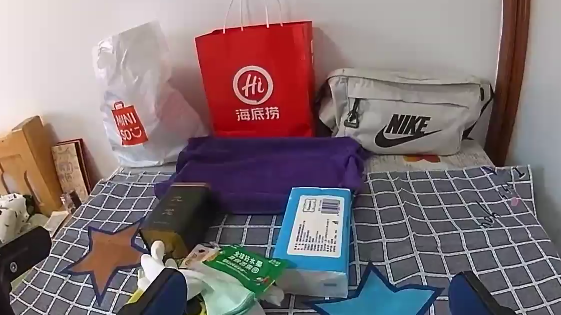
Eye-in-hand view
**Question:** If a camera's view just spans the blue tissue pack at x=316, y=225, would the grey Nike bag at x=396, y=112 at that same distance fit inside it too?
**Answer:** No

**Question:** Compared with the blue tissue pack at x=316, y=225, is the grey Nike bag at x=396, y=112 the object that calls for a narrower grip from the robot hand?
**Answer:** No

